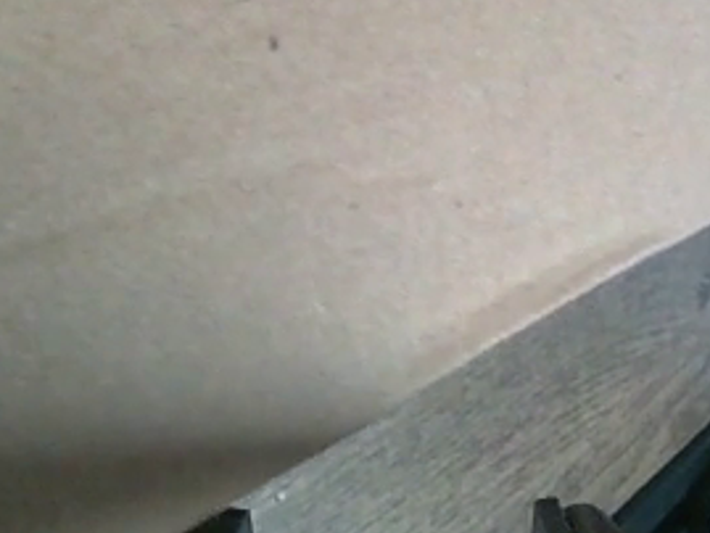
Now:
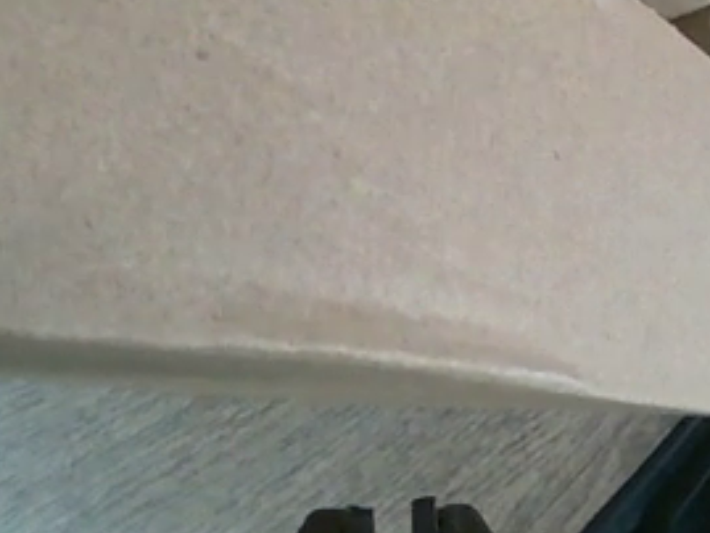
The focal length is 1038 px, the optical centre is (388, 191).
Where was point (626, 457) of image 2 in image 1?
[676, 433]
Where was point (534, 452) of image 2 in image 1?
[586, 423]
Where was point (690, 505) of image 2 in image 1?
out of view
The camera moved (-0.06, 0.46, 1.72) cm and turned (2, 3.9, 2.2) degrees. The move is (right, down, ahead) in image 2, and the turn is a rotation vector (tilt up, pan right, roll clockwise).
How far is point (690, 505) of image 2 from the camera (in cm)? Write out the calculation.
Same point in image 1: out of view, so can't triangulate
Estimated depth ~ 33.9 cm
